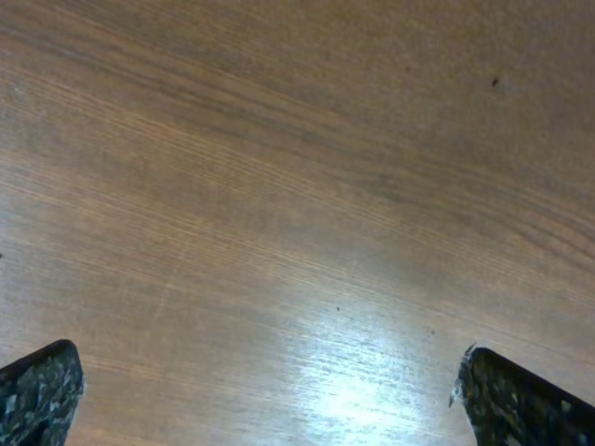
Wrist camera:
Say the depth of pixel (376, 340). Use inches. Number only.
12
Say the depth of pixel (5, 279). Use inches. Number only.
9
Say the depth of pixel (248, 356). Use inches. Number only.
11
